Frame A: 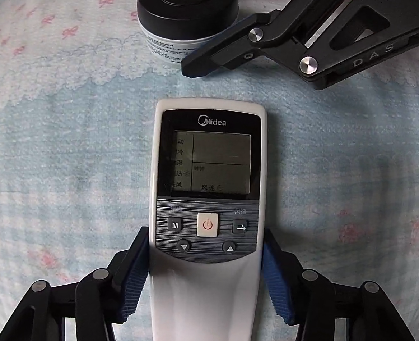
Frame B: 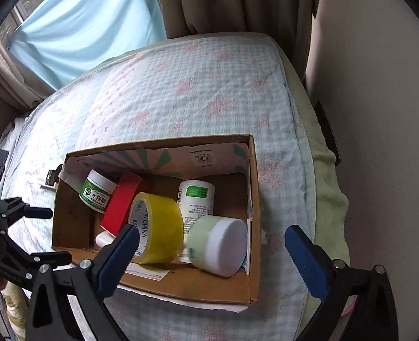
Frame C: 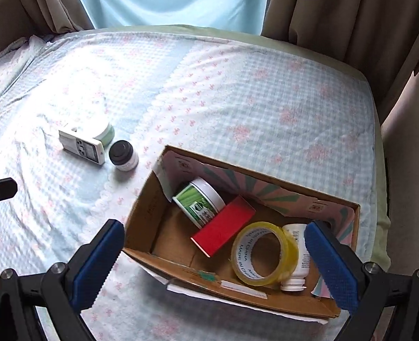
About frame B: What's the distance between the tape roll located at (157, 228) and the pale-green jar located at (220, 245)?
Somewhere around 2.8 in.
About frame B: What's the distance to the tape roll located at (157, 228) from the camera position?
That's 7.0 in.
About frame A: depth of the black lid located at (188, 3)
3.4 in or so.
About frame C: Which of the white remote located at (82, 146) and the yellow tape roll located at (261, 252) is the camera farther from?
The more distant is the white remote.
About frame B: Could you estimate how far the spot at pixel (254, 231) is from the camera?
The spot at pixel (254, 231) sits about 5.6 in away.
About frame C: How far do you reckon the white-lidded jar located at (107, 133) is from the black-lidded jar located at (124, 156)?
Somewhere around 4.0 in.
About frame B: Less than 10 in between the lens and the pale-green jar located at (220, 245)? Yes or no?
yes
